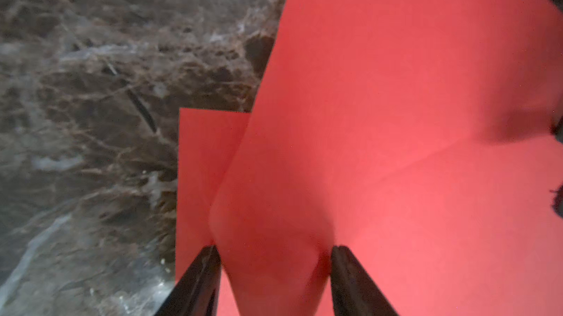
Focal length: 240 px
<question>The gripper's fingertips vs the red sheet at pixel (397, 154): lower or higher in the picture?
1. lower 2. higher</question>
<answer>1</answer>
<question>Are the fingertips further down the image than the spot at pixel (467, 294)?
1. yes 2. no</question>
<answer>2</answer>
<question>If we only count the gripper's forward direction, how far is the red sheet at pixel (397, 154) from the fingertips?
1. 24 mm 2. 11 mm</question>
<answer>1</answer>
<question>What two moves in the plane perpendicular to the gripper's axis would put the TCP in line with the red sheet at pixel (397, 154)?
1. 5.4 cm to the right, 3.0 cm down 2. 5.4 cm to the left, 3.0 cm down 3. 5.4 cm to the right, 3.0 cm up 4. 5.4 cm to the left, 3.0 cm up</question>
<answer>3</answer>
